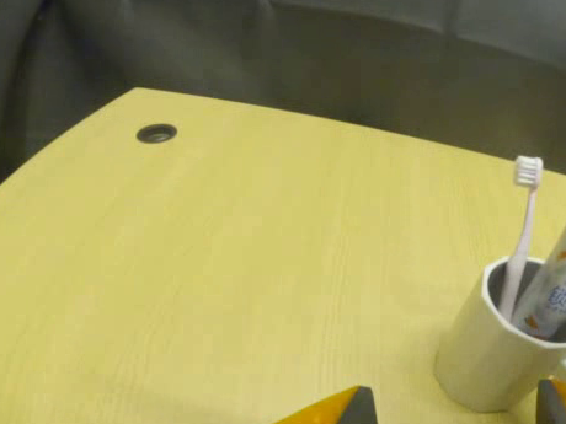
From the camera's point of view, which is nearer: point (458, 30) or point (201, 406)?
point (201, 406)
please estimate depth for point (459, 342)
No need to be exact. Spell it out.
nine inches
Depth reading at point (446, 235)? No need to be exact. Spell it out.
sixteen inches
